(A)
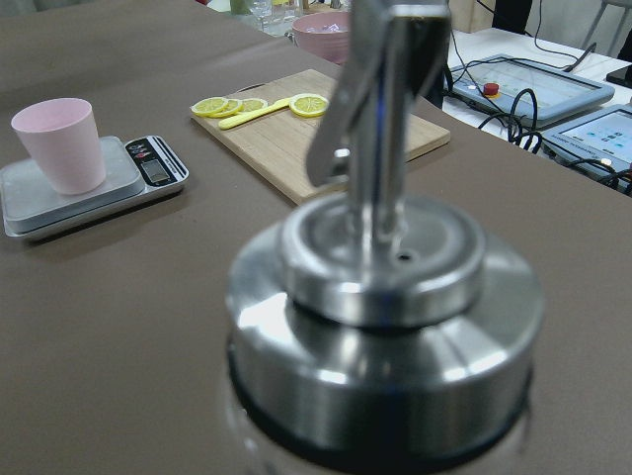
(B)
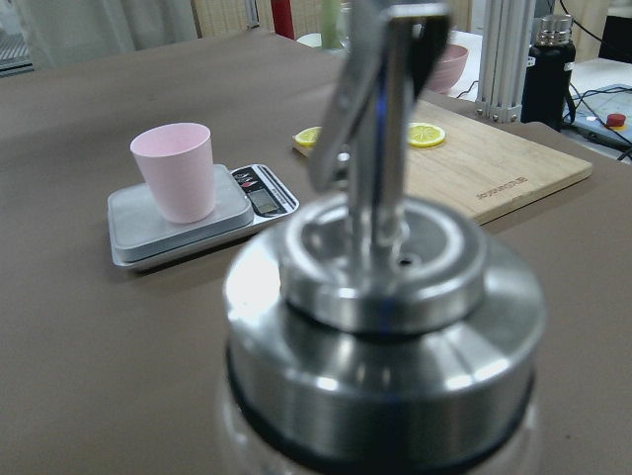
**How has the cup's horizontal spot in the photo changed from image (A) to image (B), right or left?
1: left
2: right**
2

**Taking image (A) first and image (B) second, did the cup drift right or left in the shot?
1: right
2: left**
1

